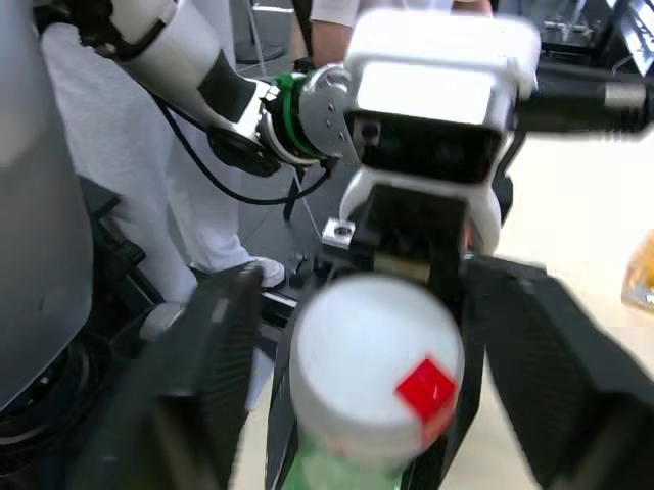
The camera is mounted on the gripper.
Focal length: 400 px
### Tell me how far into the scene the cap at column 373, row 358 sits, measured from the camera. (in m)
0.087 metres

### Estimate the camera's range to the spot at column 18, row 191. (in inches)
9.2 inches

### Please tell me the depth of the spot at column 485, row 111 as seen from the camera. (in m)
0.095 metres

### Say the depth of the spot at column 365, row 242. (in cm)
13.3 centimetres

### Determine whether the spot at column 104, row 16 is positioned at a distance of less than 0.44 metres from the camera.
yes

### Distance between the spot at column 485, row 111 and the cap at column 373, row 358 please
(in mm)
63 millimetres

